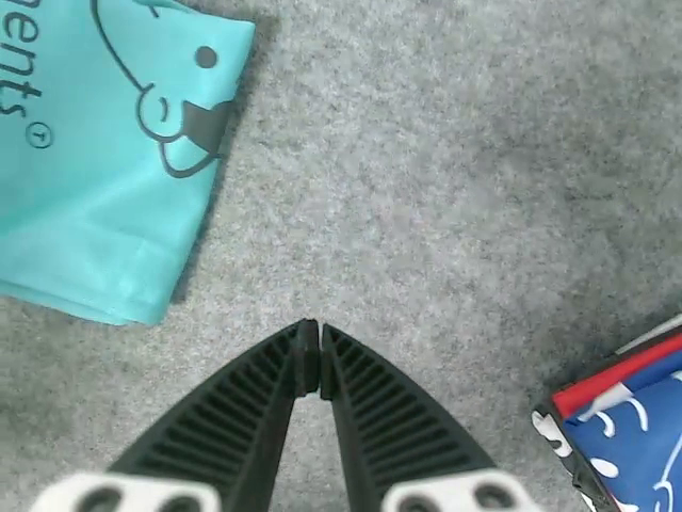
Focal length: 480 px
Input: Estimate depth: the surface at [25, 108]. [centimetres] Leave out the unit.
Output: 21.7
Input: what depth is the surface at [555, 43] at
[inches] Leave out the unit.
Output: 8.8
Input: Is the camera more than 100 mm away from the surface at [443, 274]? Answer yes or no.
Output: yes
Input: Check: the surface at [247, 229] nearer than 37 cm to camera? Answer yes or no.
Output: yes
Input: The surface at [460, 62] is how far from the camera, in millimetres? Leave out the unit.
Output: 226
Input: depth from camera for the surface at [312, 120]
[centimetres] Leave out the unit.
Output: 23.2
